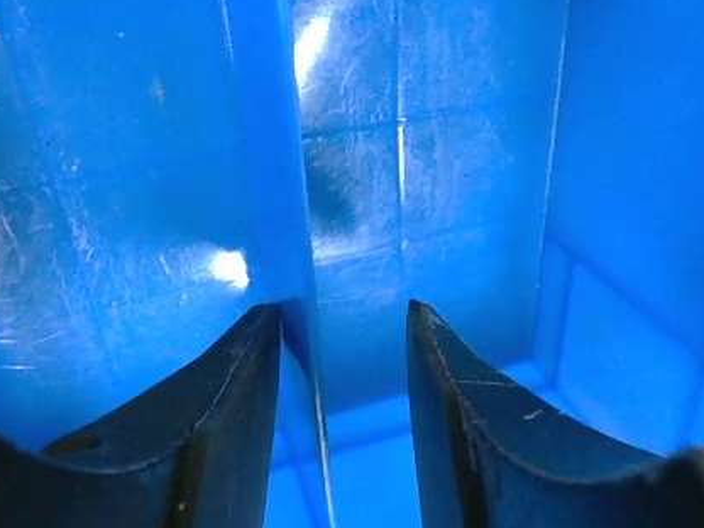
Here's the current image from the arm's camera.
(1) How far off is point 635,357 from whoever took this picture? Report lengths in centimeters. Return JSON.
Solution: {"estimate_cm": 16.2}
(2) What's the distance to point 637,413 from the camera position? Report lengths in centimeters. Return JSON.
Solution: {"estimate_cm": 16.8}
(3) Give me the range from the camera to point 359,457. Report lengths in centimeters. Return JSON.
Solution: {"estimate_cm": 18.8}
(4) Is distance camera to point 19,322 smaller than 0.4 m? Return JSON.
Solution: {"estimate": true}
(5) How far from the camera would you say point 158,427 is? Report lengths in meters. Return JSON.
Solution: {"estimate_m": 0.080}
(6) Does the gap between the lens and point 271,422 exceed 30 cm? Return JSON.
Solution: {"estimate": false}
